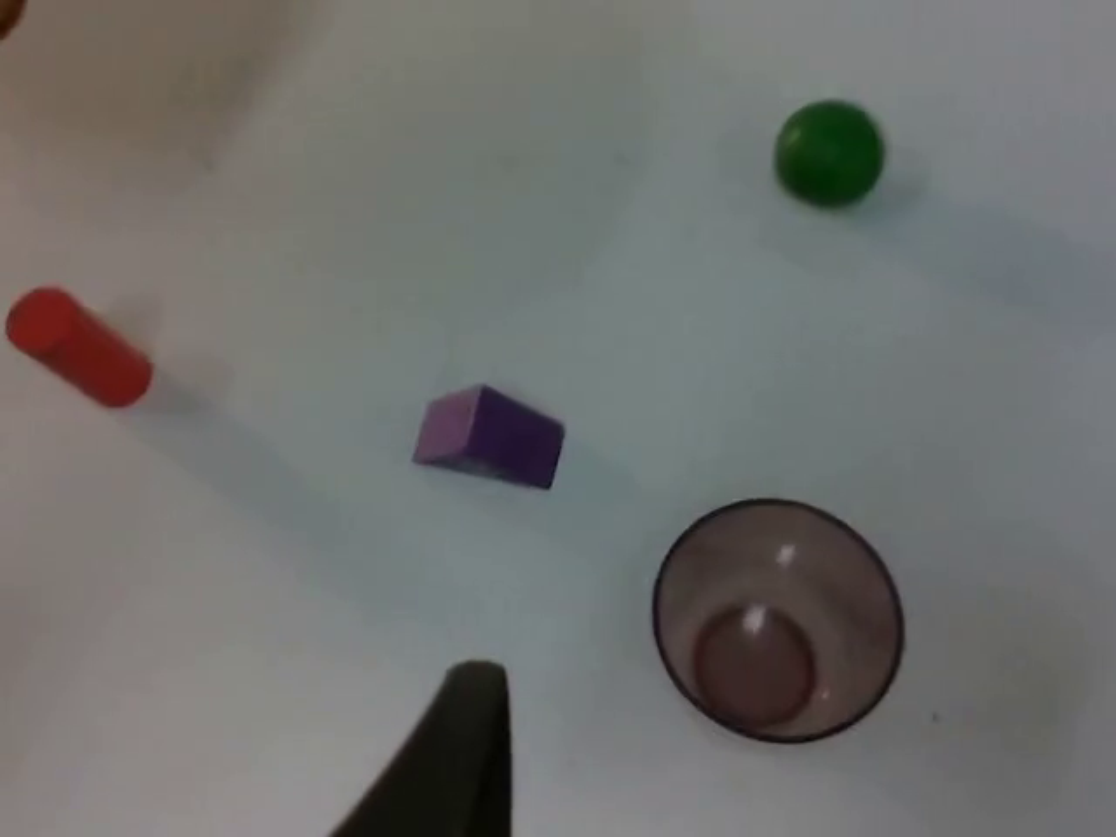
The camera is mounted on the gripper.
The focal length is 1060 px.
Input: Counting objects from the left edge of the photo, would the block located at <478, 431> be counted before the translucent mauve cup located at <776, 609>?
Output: yes
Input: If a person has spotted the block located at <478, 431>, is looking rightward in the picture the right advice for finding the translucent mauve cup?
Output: yes
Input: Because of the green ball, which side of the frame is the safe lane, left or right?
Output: left
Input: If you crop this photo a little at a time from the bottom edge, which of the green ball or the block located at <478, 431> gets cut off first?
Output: the block
